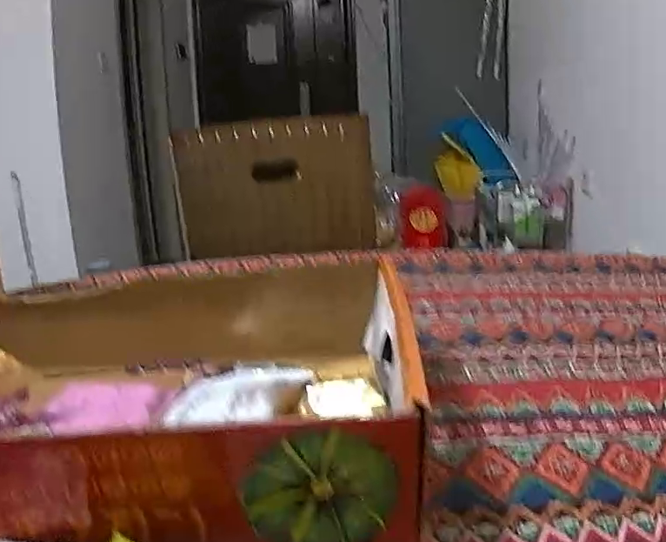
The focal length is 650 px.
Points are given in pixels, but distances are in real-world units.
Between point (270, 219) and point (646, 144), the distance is 90 cm.
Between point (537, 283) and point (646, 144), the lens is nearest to point (537, 283).
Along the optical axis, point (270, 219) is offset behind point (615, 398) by 89 cm.
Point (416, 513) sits 23 cm from the camera.
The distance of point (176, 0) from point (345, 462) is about 480 cm.
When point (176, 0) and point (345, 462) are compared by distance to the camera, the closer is point (345, 462).
